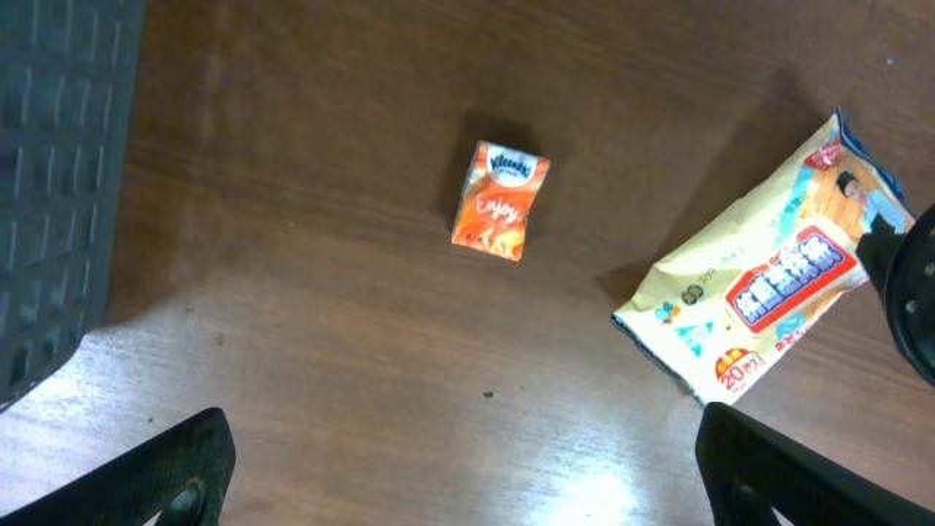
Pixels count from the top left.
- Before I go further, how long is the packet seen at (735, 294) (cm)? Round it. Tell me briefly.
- 21 cm, roughly.
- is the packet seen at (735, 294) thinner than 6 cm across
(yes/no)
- no
